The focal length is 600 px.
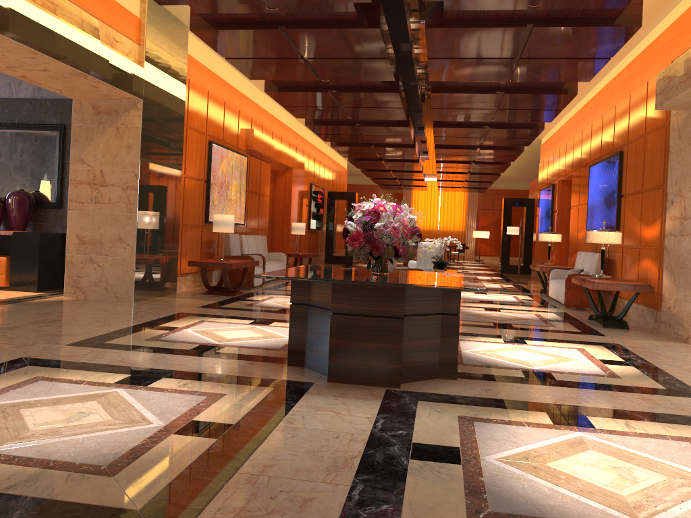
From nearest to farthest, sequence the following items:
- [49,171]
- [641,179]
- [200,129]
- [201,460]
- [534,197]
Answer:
1. [201,460]
2. [641,179]
3. [49,171]
4. [200,129]
5. [534,197]

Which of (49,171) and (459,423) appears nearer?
(459,423)

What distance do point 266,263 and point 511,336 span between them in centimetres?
633

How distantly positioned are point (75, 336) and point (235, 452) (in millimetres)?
3282

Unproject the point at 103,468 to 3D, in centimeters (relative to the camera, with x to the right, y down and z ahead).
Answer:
(-104, 101, 258)

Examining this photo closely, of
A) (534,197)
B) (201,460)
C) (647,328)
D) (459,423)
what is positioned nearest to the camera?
(201,460)

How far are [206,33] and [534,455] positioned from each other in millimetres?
5745

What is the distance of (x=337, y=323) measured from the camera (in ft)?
13.9

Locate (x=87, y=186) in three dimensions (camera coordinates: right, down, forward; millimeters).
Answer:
(-3538, -667, 8197)

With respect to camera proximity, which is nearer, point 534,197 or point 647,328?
point 647,328

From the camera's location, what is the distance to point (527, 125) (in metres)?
11.8

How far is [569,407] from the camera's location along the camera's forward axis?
3887 millimetres

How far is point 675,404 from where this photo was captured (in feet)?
13.4

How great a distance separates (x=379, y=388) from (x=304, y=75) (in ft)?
18.2

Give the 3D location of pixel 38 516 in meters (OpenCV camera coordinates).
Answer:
(-1.10, 1.01, 2.14)

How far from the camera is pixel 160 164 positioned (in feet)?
28.5

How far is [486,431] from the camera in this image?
3327 millimetres

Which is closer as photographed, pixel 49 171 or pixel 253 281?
pixel 49 171

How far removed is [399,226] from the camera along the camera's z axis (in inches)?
185

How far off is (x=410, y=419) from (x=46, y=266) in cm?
716

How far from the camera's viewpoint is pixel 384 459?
284 cm

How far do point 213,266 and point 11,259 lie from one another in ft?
9.46

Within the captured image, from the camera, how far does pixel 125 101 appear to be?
8.12 metres
